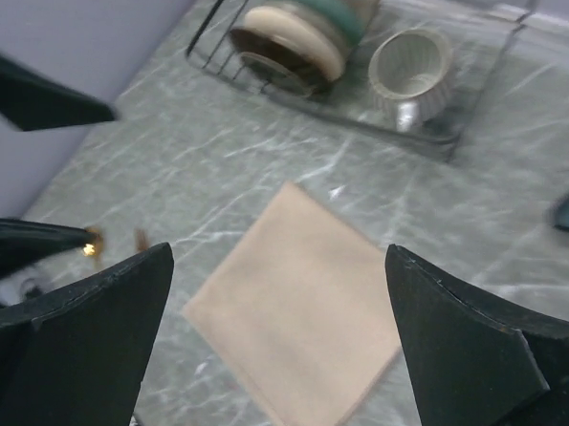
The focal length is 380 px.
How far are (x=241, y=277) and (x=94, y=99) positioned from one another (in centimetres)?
33.3

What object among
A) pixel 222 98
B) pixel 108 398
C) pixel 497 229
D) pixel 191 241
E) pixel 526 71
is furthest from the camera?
pixel 222 98

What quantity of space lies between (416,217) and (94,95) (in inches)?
25.89

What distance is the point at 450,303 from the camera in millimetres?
89

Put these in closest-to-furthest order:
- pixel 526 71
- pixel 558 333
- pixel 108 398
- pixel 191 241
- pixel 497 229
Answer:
pixel 558 333
pixel 108 398
pixel 497 229
pixel 526 71
pixel 191 241

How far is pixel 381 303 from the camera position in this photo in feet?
1.46

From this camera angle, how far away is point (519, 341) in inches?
2.43

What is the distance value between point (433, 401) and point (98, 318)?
90mm

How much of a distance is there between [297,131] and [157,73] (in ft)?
1.14

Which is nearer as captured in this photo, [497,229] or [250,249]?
[497,229]

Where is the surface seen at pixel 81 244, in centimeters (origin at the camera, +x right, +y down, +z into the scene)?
(-11.6, 1.8, 21.6)

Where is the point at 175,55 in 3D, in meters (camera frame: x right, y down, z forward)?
(-0.210, -0.304, 0.721)

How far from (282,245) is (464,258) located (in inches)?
8.95

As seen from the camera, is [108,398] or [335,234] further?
[335,234]

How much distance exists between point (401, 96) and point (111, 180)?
528 millimetres

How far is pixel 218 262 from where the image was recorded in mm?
548

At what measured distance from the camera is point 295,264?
1.648 ft

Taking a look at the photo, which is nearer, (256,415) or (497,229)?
(497,229)

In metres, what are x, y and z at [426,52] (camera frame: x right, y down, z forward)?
(0.165, -0.186, 0.426)

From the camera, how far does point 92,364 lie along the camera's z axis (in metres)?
0.09

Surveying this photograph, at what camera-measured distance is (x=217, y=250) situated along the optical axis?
555 millimetres

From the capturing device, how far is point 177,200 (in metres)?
0.61

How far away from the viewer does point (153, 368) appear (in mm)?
539
